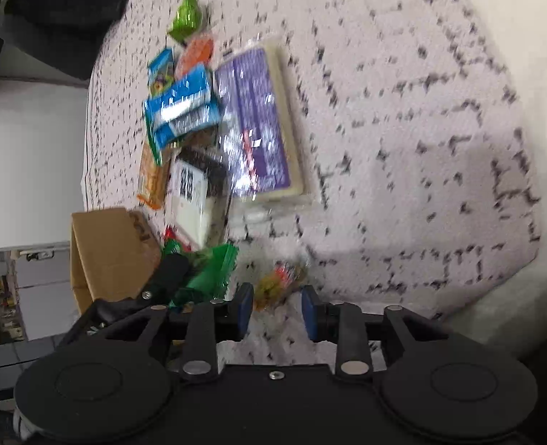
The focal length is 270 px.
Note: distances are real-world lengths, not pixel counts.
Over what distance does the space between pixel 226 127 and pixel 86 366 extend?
151 mm

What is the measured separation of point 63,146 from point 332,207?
1.560 meters

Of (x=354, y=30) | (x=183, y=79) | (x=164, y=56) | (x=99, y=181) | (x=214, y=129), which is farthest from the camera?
(x=99, y=181)

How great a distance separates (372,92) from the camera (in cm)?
13.9

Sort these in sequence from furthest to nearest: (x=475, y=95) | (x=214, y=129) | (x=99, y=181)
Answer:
(x=99, y=181), (x=214, y=129), (x=475, y=95)

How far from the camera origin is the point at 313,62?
15.6 cm

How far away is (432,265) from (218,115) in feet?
0.525

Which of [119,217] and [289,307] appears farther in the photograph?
[119,217]

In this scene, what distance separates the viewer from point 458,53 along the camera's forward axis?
0.105 meters

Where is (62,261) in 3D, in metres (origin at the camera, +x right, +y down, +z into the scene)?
(-1.972, 0.356, 1.926)

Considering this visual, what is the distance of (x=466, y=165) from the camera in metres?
0.116

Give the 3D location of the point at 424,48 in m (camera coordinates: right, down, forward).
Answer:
(0.090, -0.105, 0.117)

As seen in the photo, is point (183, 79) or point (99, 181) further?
point (99, 181)

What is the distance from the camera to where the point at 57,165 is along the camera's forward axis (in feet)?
3.498

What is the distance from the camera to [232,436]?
0.037 metres

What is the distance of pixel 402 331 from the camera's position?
0.071 m

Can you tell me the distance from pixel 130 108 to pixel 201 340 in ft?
1.255

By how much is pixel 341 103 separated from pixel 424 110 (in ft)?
0.166

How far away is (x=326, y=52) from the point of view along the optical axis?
0.150 m

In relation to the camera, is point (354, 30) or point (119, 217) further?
point (119, 217)

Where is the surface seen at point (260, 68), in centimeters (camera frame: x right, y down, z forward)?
(-0.9, -10.0, 15.5)

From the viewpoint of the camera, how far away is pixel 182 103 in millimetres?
164

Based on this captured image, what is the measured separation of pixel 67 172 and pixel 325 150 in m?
1.512
